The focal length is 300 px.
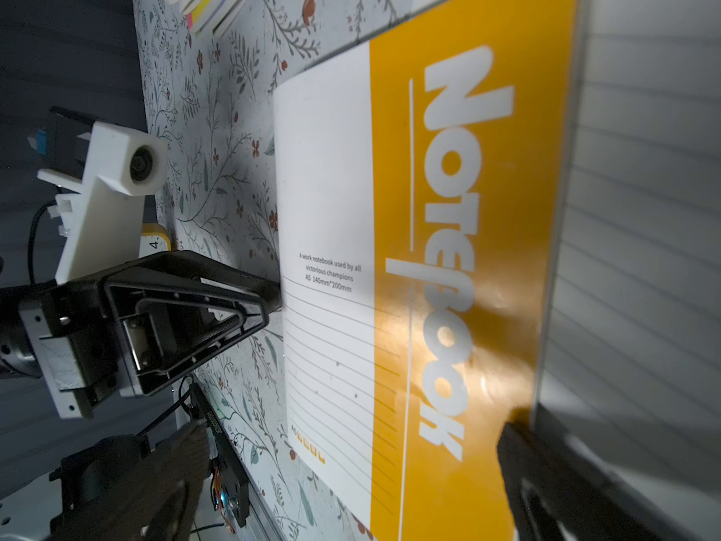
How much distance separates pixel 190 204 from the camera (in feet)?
1.135

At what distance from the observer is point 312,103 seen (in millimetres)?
148

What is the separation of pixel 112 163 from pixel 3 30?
488 mm

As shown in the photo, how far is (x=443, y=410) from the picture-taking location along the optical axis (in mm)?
118

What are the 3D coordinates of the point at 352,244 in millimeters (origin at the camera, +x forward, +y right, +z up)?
(141, -4, 12)

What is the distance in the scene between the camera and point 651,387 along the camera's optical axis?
2.96 inches

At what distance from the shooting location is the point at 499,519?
10.8 cm

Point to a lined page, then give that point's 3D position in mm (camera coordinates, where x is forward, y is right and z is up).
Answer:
(687, 233), at (67, 71, 7)

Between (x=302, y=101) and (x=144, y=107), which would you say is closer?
(x=302, y=101)

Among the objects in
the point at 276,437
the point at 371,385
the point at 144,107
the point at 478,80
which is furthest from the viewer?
the point at 144,107

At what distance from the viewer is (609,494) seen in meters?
0.085

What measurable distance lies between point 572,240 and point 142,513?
12.2cm

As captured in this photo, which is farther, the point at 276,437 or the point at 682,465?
the point at 276,437

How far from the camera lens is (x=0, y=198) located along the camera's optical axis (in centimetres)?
42.0

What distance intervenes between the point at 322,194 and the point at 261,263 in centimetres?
10.0

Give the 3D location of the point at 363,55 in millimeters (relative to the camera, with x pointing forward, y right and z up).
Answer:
(121, 1, 81)

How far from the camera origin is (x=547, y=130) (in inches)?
3.11

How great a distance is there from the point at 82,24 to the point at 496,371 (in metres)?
0.665
